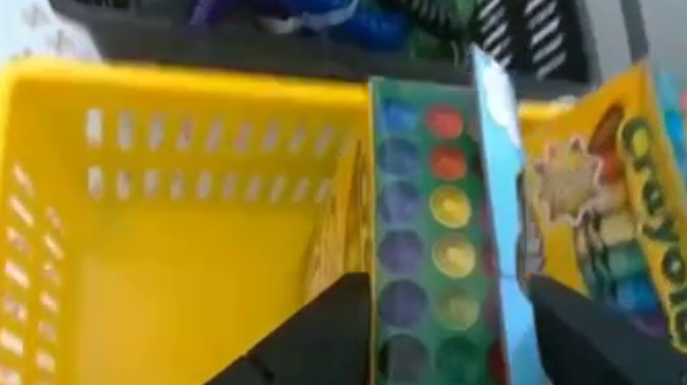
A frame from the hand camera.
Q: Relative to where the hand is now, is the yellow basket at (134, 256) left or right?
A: left
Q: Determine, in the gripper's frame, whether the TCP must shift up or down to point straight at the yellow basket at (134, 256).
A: down
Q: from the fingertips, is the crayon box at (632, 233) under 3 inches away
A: yes
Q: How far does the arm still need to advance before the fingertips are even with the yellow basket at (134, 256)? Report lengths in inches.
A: 2.7
